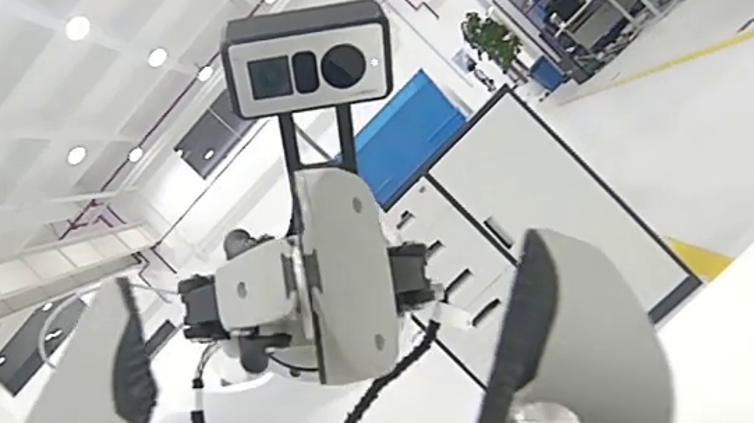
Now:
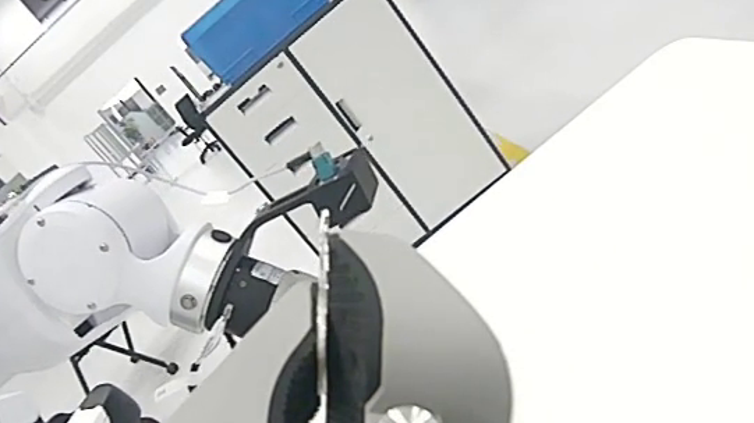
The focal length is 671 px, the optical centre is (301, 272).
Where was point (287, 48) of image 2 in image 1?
[428, 172]
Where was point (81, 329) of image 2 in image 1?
moved
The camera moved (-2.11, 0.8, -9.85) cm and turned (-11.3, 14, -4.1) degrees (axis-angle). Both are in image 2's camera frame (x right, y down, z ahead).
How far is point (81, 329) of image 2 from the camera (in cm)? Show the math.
In image 1: it moved, so can't triangulate
Estimated depth ≈ 47.0 cm
